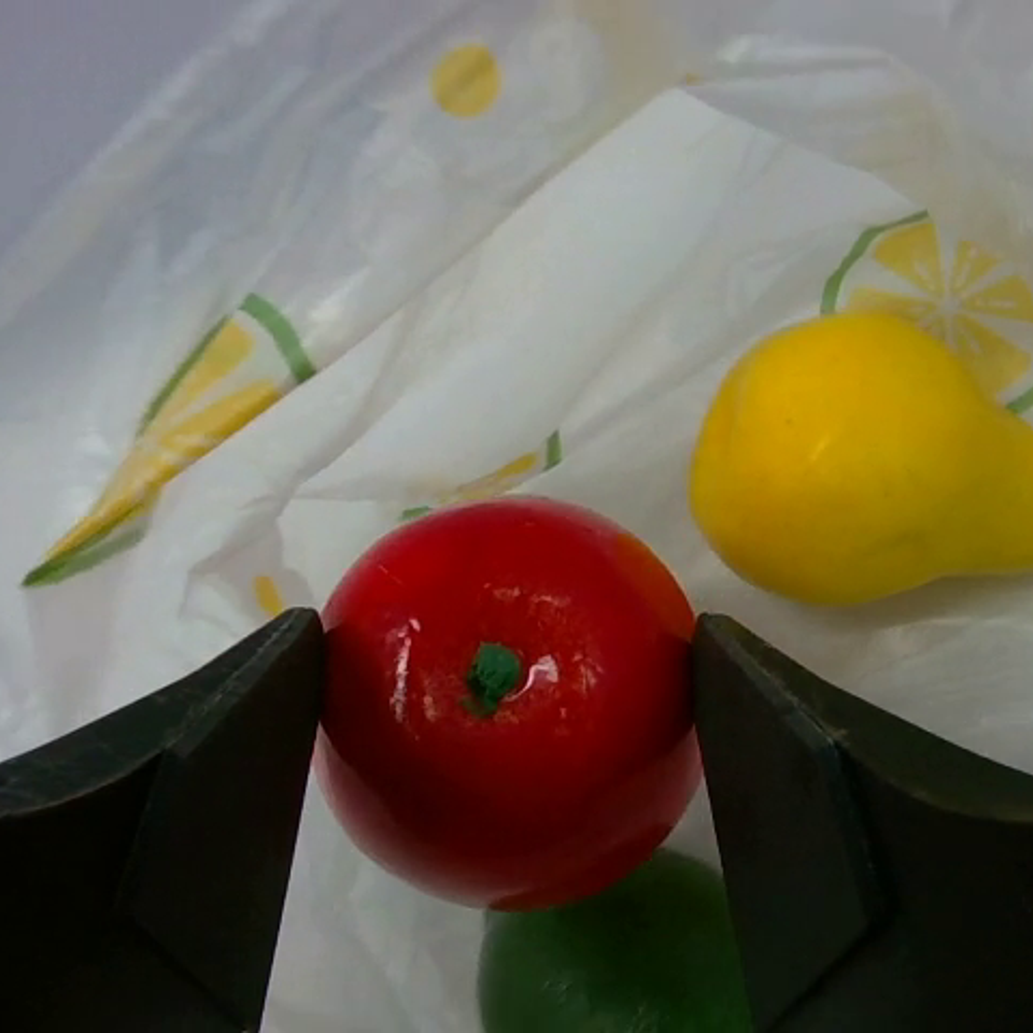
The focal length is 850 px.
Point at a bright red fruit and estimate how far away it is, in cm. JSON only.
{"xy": [506, 743], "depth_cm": 12.7}
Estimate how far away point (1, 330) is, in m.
0.485
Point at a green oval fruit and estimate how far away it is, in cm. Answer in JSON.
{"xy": [640, 956], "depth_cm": 16.4}
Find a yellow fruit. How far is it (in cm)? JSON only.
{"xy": [861, 474], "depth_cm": 16.1}
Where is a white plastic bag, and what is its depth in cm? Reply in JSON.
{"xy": [412, 257], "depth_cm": 32.4}
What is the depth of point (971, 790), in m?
0.070
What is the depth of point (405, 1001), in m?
0.247
